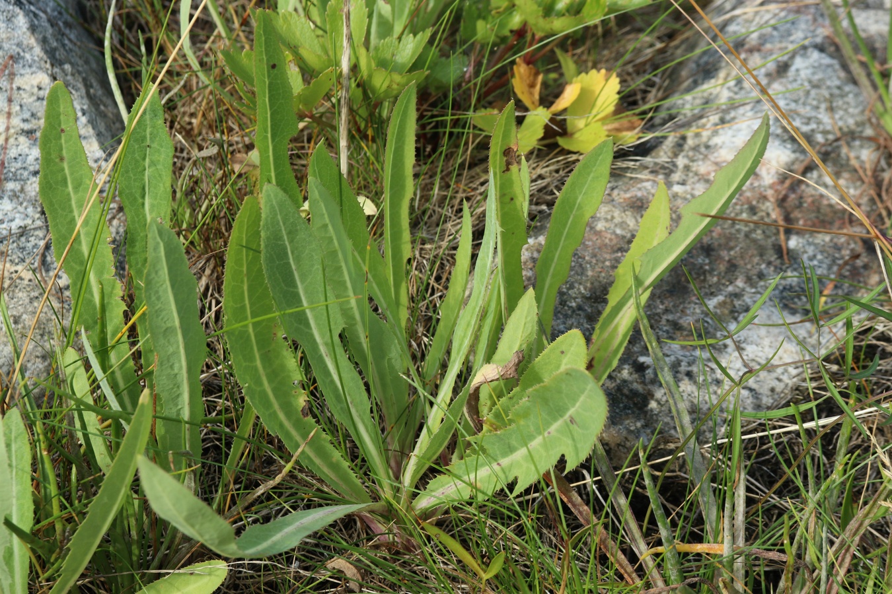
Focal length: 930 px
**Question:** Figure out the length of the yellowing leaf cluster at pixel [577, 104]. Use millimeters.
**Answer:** It comes to about 99 millimeters.

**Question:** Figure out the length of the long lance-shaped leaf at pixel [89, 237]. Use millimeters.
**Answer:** It comes to about 156 millimeters.

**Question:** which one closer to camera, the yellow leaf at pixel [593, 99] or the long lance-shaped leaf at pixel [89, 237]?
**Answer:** I'd say the long lance-shaped leaf.

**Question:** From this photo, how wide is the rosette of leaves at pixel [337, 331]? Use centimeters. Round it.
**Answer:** My estimate is 34 centimeters.

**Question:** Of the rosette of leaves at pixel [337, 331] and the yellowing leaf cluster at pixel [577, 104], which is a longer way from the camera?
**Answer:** That's the yellowing leaf cluster.

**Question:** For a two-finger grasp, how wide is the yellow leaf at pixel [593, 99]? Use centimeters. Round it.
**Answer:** About 3 centimeters, judging by the image.

